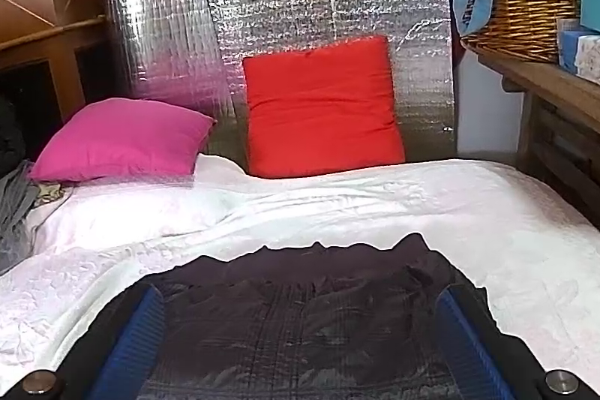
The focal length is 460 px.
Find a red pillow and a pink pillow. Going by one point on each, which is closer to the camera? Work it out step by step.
Red pillow: pixel (322, 106), depth ≈ 119.7 cm
Pink pillow: pixel (113, 137), depth ≈ 96.7 cm
Depths: 96.7 < 119.7
Closer to the camera: pink pillow
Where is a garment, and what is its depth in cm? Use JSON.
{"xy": [317, 334], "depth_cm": 48.2}
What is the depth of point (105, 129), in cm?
99.0
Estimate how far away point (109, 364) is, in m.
0.087
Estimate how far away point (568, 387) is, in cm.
7.5
